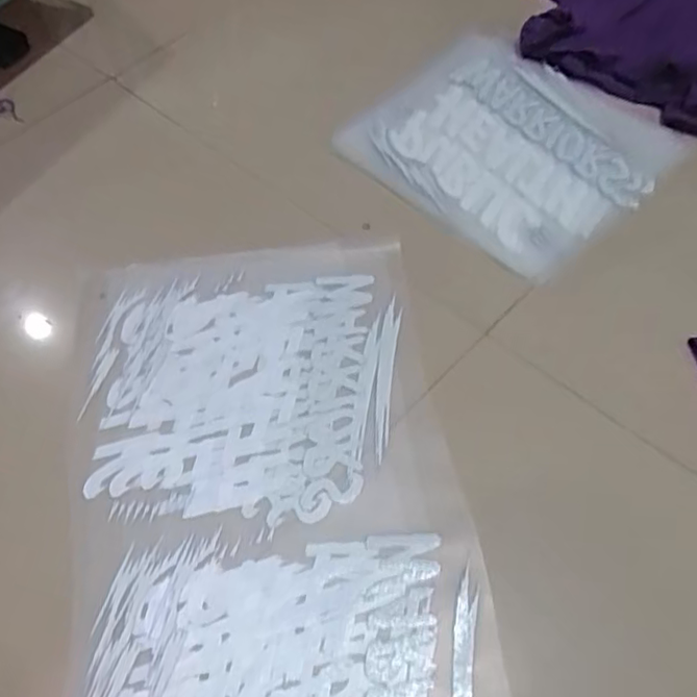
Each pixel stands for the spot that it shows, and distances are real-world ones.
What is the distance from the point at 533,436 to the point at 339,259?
25.9 cm

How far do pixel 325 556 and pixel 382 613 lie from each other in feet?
0.203

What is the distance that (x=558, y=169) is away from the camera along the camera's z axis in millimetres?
821

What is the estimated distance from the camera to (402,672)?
1.609 feet

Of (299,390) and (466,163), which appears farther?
(466,163)

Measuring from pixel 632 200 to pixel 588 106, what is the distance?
18.3 cm

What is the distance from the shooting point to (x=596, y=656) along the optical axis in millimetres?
535

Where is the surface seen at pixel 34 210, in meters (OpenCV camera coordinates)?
(-0.370, -0.161, 0.732)

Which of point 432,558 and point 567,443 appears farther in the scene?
point 567,443

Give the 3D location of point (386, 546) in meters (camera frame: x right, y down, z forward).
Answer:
(0.029, 0.166, 0.542)

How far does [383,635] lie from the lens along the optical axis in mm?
503

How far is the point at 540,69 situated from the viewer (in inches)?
36.57

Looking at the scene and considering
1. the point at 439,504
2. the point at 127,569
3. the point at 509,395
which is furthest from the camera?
the point at 509,395

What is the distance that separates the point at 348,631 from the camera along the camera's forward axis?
500 millimetres

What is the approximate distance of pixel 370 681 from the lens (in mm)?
483

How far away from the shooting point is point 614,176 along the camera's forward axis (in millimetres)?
828

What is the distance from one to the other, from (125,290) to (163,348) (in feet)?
0.282

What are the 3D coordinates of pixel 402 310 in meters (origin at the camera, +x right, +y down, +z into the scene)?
(0.051, -0.035, 0.684)

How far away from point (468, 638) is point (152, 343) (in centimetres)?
38.6

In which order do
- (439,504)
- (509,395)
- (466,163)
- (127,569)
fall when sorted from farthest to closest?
(466,163) > (509,395) > (439,504) > (127,569)

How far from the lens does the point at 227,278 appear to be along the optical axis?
2.237 feet

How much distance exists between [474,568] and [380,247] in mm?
339

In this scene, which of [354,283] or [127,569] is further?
[354,283]
